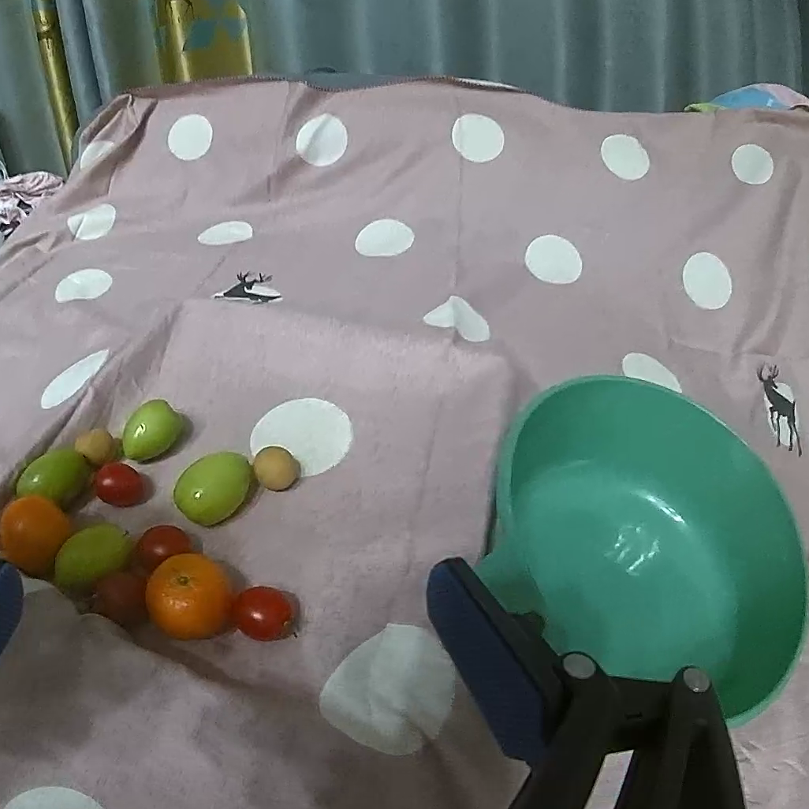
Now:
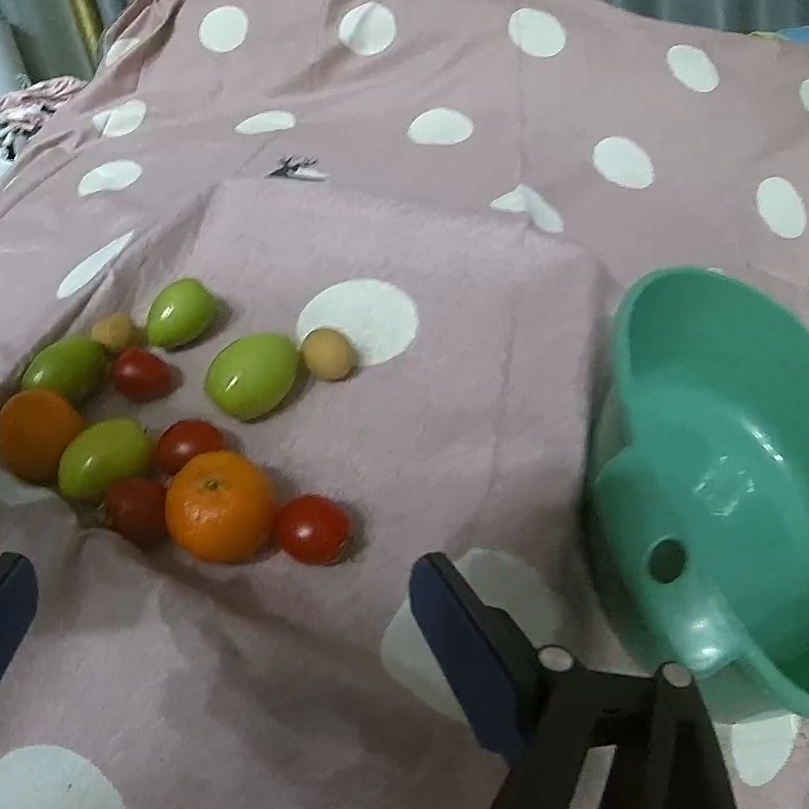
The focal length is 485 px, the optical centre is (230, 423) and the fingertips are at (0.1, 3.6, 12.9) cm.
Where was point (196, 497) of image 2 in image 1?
[170, 590]
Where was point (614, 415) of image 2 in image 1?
[500, 517]
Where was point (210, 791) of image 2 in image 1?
out of view
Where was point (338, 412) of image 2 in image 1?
[283, 516]
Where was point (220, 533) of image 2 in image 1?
[190, 616]
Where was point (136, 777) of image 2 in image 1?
[131, 808]
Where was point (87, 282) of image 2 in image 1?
[69, 397]
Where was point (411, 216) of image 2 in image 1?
[350, 338]
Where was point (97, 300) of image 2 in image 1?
[79, 414]
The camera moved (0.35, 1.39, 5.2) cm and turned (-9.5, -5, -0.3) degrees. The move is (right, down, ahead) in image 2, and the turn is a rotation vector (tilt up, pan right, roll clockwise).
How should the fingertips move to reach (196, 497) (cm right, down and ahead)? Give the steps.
Same point in image 1: (170, 590)
Lens distortion: too large to triangulate
Estimated depth ~ 17.5 cm
Right of the camera = (x - centre x) * depth / focal length = (196 - 230) * 17.5 / 485 = -1.2 cm
Down from the camera = (y - centre y) * depth / focal length = (497 - 423) * 17.5 / 485 = 2.7 cm
Offset = (right, down, depth) - fingertips = (-1.2, 2.7, 17.5) - (0.1, 3.6, 12.9) = (-1.3, -0.9, 4.6) cm
Would the fingertips close on that exact spot? no
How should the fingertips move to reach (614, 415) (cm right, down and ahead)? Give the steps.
Same point in image 1: (500, 517)
Lens distortion: too large to triangulate
Estimated depth ~ 12.3 cm
Right of the camera ~ 12.7 cm
Down from the camera ~ -0.3 cm
Offset = (right, down, depth) - fingertips = (12.7, -0.3, 12.3) - (0.1, 3.6, 12.9) = (12.6, -3.9, -0.6) cm
Would the fingertips close on that exact spot? no
